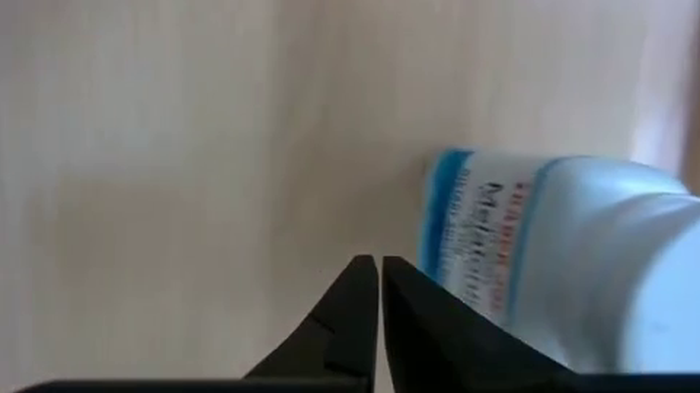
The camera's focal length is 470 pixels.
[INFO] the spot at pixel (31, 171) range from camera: 125 millimetres
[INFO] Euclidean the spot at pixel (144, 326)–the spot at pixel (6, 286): 38 millimetres
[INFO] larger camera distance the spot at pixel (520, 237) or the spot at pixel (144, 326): The spot at pixel (144, 326)
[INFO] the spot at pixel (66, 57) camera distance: 124 millimetres
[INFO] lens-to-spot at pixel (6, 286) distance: 128 millimetres
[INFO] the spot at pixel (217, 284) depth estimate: 141 millimetres
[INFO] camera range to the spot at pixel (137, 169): 132 millimetres
